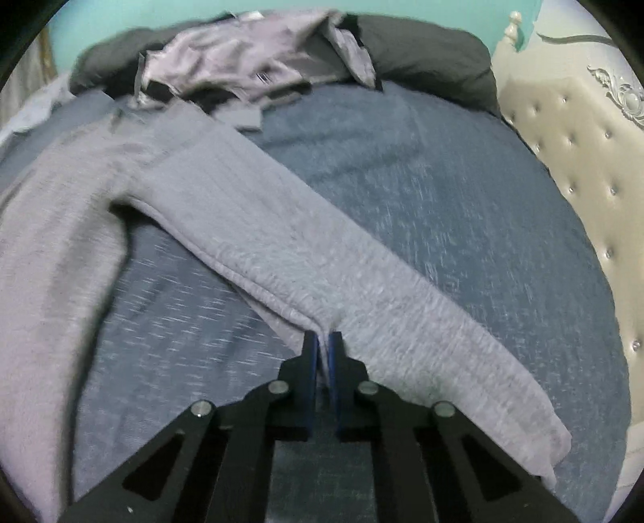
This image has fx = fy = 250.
Determine whether the spot at pixel (282, 334) or the spot at pixel (504, 279) is closer to the camera. Reply in plain English.
From the camera's viewpoint, the closer of the spot at pixel (282, 334) and the spot at pixel (504, 279) is the spot at pixel (282, 334).
So is the spot at pixel (370, 99) further from the camera than 42 inches, would you say?
no
Out of the spot at pixel (461, 96) and the spot at pixel (254, 385), which one is the farther away? Reply in plain English.
As for the spot at pixel (461, 96) and the spot at pixel (254, 385), the farther away is the spot at pixel (461, 96).
